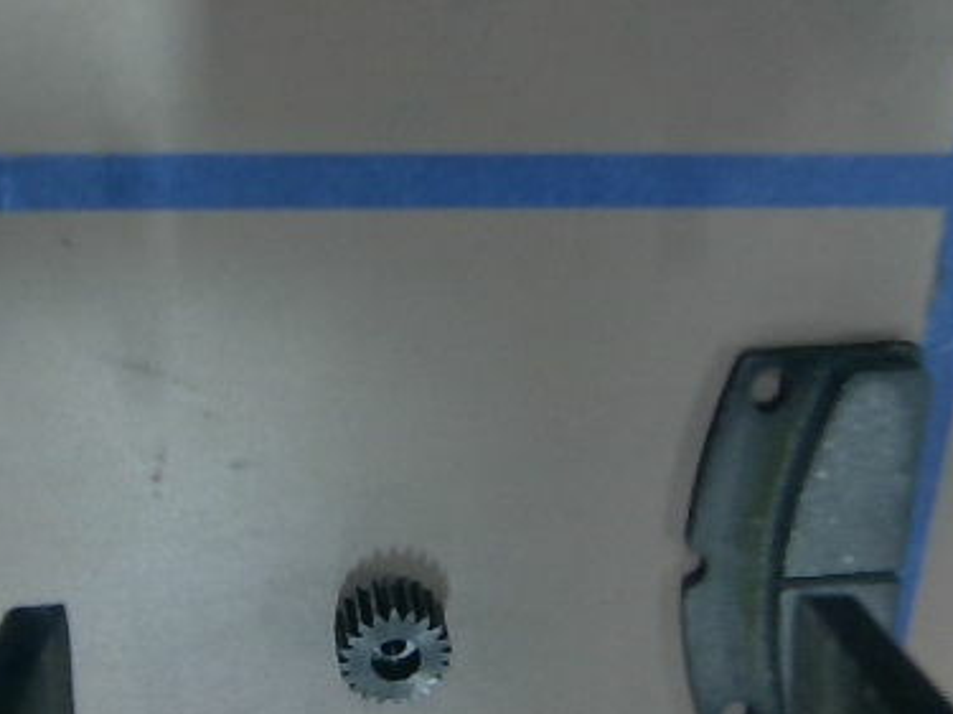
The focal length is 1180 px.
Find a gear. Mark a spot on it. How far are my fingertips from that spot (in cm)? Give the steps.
Where the fingertips would meet: pixel (423, 625), depth ≈ 16.0 cm
Gear: pixel (395, 631), depth ≈ 21.9 cm
Forward = object depth - fingertip depth = 21.9 - 16.0 = 5.9 cm
Right of the fingertips ≈ -0.1 cm
Down from the fingertips ≈ 2.2 cm
Straight-line distance = sqrt(forward^2 + right^2 + down^2) = sqrt(5.9^2 + (-0.1)^2 + 2.2^2) = 6.3 cm
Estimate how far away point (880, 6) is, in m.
0.201
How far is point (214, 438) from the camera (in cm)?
21.5
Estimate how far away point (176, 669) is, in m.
0.230
